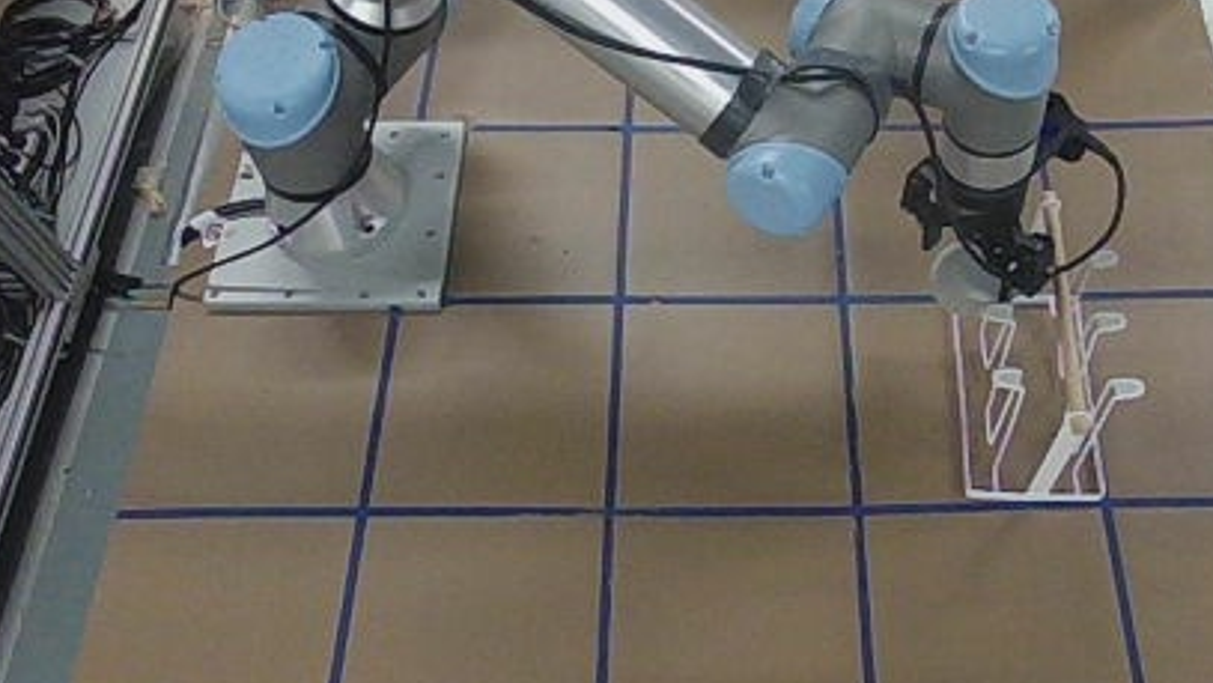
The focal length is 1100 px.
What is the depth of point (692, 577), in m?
1.028
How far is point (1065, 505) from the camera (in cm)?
105.9
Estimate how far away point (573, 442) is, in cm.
109.8
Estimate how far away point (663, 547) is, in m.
1.041
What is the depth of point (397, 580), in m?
1.031
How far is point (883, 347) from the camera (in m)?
1.150
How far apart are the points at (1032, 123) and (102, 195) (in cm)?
190.9
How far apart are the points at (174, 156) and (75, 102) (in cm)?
19.9
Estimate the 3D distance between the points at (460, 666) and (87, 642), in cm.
34.4
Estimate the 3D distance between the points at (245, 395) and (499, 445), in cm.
27.0
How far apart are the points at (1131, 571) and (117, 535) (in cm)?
96.3
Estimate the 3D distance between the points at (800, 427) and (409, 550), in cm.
39.6
